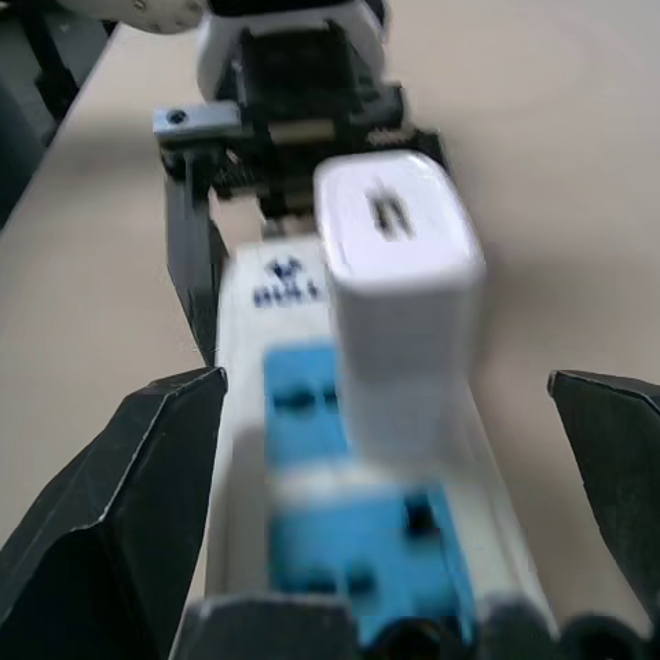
From where the picture was taken, the white charger is about 8.6 centimeters away.
The width across the white charger works out to 2.3 centimeters.
The real-world length of the white charger comes to approximately 5.9 centimeters.
